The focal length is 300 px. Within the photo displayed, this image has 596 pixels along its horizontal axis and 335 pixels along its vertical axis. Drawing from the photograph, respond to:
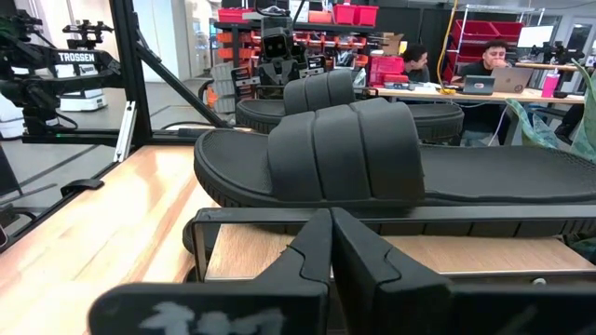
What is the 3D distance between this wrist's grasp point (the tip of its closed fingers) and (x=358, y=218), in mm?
53

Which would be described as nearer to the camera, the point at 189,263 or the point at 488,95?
the point at 189,263

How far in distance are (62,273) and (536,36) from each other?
4662 mm

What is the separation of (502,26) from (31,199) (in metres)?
5.033

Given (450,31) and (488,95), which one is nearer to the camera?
(488,95)

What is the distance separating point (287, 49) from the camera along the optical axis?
1.889 feet

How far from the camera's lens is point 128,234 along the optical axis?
1.336 ft

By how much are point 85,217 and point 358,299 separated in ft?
1.636

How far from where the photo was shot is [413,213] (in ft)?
0.510

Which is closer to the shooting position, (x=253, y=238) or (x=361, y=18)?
(x=253, y=238)

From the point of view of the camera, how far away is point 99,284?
324 mm

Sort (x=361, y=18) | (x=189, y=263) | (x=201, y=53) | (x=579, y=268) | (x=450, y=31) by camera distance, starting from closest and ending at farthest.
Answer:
1. (x=579, y=268)
2. (x=189, y=263)
3. (x=361, y=18)
4. (x=450, y=31)
5. (x=201, y=53)

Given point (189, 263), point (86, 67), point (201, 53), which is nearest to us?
point (189, 263)

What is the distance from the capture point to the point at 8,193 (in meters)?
2.199

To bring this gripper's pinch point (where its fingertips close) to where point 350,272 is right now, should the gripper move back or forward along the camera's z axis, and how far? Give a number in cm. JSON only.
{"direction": "back", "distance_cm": 3.4}

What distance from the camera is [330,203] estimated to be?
15.9 cm

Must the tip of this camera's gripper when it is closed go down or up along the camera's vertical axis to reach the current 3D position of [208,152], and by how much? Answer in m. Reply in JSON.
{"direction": "up", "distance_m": 0.030}

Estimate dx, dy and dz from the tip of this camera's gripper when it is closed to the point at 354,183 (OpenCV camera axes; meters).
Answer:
(0.018, -0.011, 0.046)

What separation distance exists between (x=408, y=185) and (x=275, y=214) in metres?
0.069

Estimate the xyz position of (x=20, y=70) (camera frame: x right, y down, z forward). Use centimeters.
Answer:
(-63.7, -22.5, 68.0)

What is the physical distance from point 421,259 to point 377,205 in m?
0.036

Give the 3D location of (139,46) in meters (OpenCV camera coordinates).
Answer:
(-0.345, -0.265, 0.643)

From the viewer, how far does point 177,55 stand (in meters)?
4.517

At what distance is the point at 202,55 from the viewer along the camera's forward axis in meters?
4.762

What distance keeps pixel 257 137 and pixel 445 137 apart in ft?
0.737

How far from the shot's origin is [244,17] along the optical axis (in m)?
2.181

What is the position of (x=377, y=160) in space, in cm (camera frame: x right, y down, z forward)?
(3.9, -0.4, 14.9)
